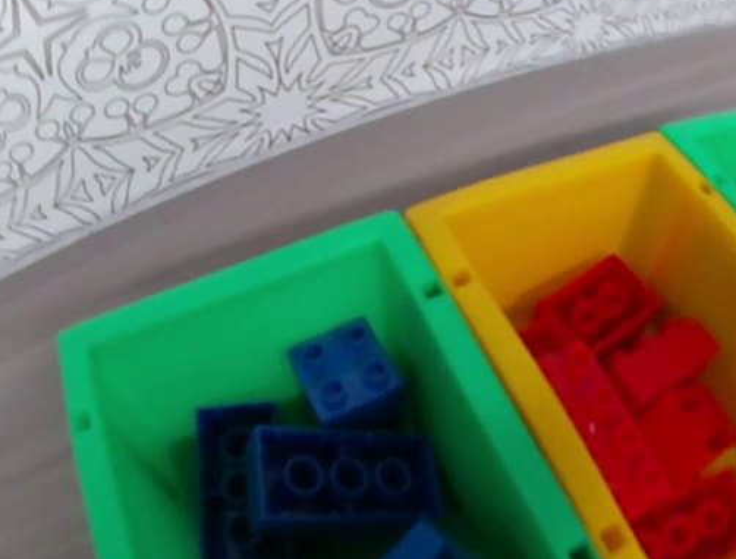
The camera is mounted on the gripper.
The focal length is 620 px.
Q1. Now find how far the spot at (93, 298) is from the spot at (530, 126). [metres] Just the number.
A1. 0.263

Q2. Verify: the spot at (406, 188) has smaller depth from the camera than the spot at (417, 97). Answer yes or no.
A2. Yes

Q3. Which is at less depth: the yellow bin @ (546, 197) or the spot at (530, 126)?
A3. yellow bin @ (546, 197)

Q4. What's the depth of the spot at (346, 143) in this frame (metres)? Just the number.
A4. 0.342

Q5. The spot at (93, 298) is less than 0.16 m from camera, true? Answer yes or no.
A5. No

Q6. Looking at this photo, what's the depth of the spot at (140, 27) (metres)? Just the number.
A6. 0.274

